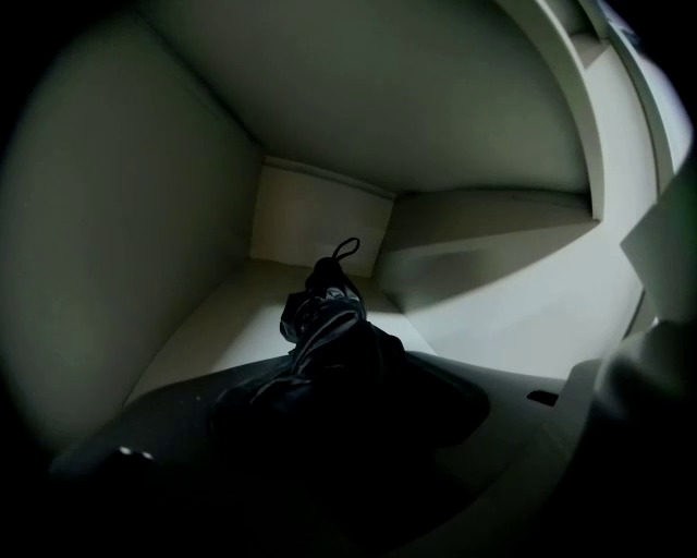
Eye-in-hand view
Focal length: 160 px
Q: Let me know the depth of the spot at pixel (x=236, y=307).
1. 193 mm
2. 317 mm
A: 1
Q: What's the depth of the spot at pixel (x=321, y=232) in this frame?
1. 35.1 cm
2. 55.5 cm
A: 1
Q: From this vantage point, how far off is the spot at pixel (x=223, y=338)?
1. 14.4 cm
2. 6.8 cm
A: 1
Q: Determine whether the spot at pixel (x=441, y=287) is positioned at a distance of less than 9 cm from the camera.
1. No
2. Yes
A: 1
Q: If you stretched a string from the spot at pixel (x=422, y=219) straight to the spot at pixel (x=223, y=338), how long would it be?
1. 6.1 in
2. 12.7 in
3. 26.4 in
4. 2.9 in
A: 2
